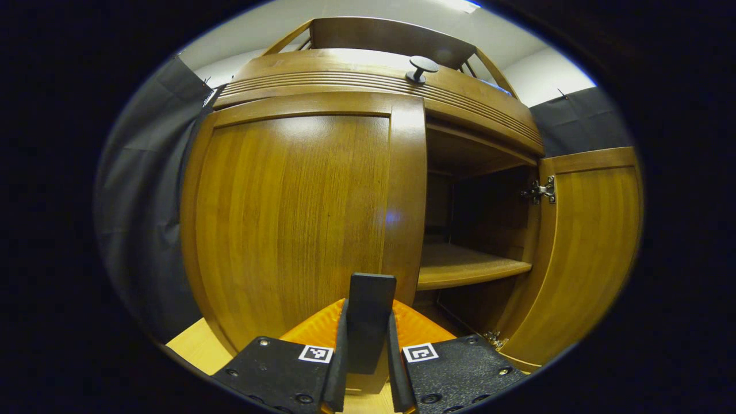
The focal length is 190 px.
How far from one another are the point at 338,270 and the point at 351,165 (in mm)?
108

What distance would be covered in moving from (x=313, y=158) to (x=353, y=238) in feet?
0.296

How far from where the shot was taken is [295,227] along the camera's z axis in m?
0.158

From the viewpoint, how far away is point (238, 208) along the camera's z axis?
15.7cm

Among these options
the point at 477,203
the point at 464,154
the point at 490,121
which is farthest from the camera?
the point at 477,203

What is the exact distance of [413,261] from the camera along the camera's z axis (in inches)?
5.96

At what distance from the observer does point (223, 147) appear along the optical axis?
0.158 metres

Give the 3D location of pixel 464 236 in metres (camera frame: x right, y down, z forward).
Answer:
(0.284, 0.090, 0.473)

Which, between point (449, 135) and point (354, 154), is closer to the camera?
point (354, 154)

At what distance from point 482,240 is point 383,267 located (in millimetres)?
384

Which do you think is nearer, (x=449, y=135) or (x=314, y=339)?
(x=314, y=339)

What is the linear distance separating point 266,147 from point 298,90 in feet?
0.310

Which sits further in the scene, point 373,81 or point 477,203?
point 477,203

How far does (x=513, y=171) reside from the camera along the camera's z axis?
314mm

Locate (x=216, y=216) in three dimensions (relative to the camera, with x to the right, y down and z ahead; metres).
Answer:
(-0.167, 0.009, 0.155)

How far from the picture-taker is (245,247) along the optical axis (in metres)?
0.156

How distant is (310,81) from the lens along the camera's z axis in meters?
0.170

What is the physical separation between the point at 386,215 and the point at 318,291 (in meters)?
0.103

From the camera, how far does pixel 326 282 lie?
0.156 metres

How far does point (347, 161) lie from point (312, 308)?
16.5 centimetres

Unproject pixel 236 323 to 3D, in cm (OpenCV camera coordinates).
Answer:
(-17.3, 17.3, 15.1)

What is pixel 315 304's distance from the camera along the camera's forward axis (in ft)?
0.502

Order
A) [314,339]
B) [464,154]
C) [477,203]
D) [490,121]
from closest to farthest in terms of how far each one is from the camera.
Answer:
[314,339] → [490,121] → [464,154] → [477,203]
